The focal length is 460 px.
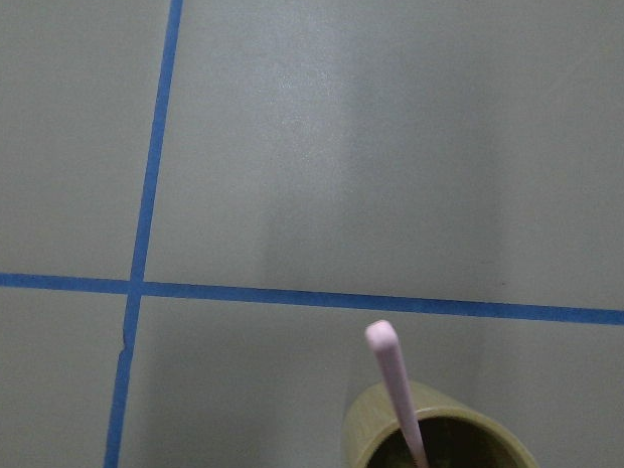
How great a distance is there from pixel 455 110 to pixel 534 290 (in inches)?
5.75

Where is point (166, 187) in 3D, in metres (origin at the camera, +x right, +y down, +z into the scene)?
(-0.110, -0.035, 0.350)

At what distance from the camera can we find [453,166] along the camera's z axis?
0.349m

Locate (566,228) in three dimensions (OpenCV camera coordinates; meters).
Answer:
(0.186, -0.004, 0.340)

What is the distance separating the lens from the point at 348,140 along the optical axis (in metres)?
0.354

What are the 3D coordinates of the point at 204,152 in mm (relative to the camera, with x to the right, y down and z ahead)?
(-82, -62, 354)

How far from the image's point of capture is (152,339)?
0.331 meters

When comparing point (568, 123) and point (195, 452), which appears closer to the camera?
point (195, 452)

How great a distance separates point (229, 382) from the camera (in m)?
0.326

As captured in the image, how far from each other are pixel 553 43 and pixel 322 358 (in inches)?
11.88

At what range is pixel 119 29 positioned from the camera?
1.219 feet

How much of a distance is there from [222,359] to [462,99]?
26.5cm

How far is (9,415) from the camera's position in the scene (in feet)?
1.062

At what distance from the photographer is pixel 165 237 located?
0.344 m

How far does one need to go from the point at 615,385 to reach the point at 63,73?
470 mm

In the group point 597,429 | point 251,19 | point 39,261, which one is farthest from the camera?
point 251,19

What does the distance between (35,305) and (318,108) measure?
25.5 cm

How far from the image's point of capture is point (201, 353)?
32.9 centimetres

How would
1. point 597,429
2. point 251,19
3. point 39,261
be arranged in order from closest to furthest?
point 597,429 < point 39,261 < point 251,19

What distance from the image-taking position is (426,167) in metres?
0.349

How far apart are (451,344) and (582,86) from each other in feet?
0.735

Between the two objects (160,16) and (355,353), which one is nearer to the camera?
(355,353)
